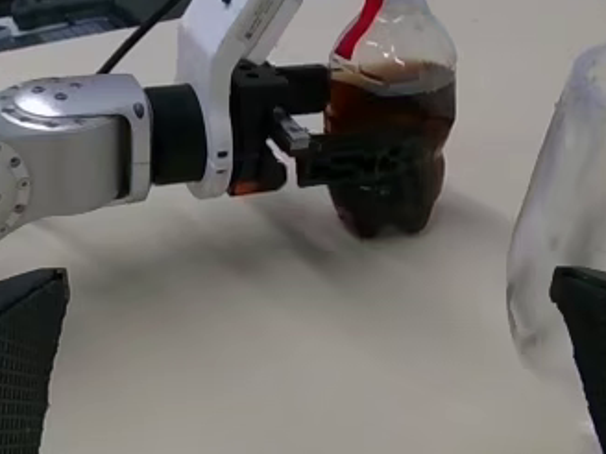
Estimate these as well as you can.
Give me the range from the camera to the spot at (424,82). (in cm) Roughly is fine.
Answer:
37 cm.
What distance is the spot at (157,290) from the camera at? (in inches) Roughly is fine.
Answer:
14 in.
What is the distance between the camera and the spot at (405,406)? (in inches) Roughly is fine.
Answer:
12 in.
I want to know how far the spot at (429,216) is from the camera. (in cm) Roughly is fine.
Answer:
41 cm.
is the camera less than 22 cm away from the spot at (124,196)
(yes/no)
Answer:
No.
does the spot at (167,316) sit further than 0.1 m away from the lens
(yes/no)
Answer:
Yes.
